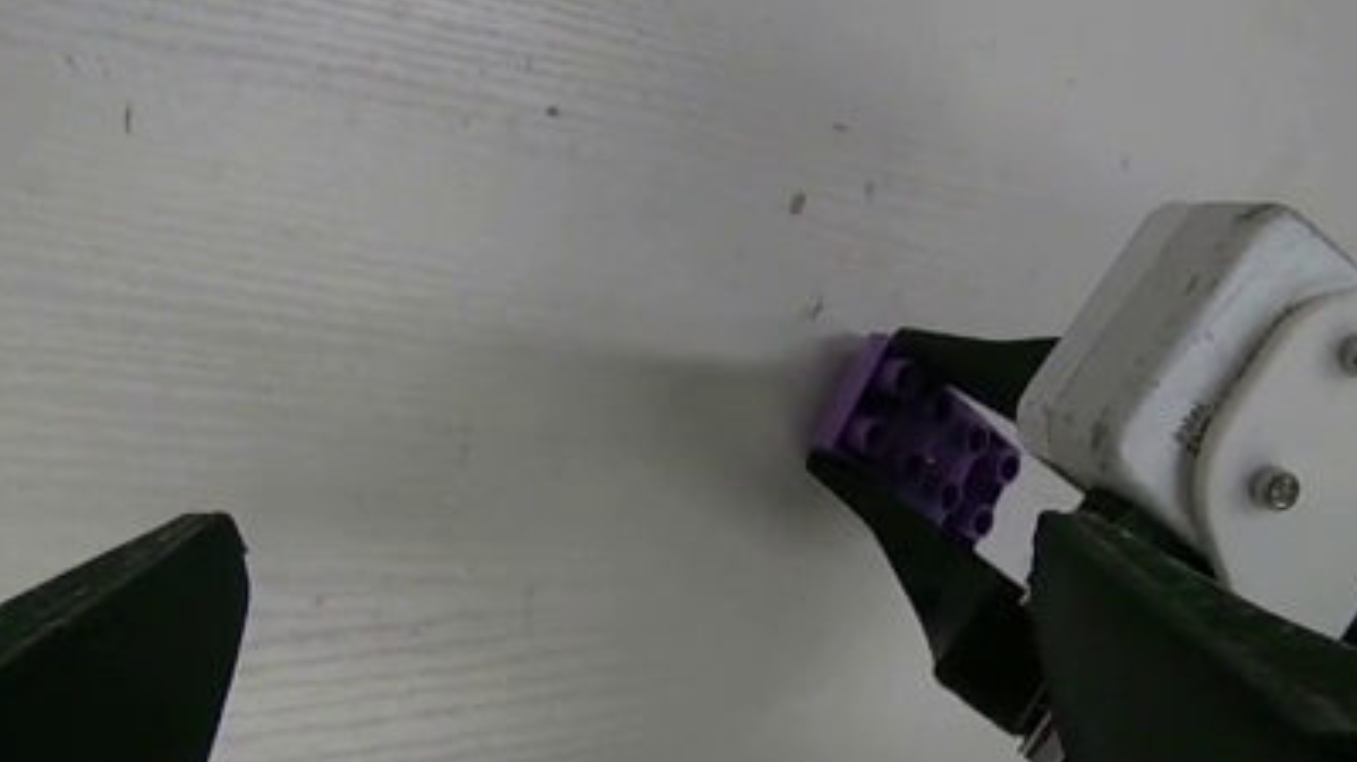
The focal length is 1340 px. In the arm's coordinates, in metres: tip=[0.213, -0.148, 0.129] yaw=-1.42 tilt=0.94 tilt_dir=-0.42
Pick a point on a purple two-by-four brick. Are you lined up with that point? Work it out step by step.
Purple two-by-four brick: at (892, 420)
Spot straight below the gripper: (253, 410)
Gap right in the picture ≈ 0.149 m
Gap up in the picture ≈ -0.016 m
Picture right, in the arm's axes = (cos(yaw), sin(yaw)) = (cos(-1.42), sin(-1.42)) = (0.150, -0.989)
Picture up, in the arm's axes = (-sin(yaw), cos(yaw)) = (0.989, 0.150)
Move = gap right · picture right + gap up · picture up = 0.149 · (0.150, -0.989) + (-0.016) · (0.989, 0.150) = (0.007, -0.150) m
New position = tip + move = (0.213, -0.148) + (0.007, -0.150) = (0.220, -0.298) m
Length of the move = √(0.007² + (-0.150)²) = 0.150 m
Lined up (within 0.02 m)? 0.150 ≥ 0.02, so no
